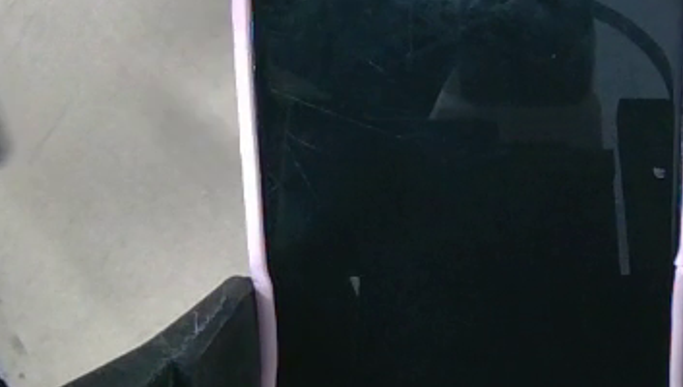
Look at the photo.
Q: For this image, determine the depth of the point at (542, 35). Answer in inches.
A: 5.1 in
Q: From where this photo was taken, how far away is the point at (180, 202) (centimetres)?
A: 23.8 cm
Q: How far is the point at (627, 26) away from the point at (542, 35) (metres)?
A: 0.013 m
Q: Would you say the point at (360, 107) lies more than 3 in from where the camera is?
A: yes
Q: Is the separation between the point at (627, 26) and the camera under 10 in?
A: yes
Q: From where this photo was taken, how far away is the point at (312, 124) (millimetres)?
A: 138 mm
